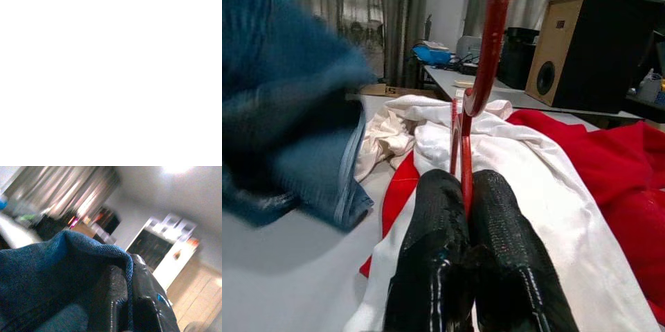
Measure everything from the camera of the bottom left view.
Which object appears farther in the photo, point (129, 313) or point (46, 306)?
point (46, 306)

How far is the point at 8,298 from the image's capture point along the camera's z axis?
87 millimetres

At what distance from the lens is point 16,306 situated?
0.087 m

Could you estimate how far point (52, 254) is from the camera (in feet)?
0.294

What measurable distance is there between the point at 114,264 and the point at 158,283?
0.022 metres

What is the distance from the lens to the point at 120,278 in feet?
0.203

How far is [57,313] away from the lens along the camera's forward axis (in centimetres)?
9.2

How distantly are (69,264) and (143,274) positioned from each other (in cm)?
5.2

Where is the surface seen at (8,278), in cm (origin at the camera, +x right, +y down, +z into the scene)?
(-6.5, 1.9, 8.8)

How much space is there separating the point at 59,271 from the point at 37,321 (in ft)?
0.109

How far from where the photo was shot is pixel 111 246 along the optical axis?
73mm

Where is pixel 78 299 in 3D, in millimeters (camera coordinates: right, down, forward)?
(-23, 35, 97)

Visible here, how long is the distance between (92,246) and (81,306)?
44 mm

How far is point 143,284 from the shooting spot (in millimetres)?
60

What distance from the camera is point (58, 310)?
93 mm

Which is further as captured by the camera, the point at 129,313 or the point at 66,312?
the point at 66,312

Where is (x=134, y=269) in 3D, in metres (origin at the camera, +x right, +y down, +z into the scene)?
(0.011, 0.010, 0.068)

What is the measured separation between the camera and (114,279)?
0.200 ft

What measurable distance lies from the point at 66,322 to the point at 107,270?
4.3cm
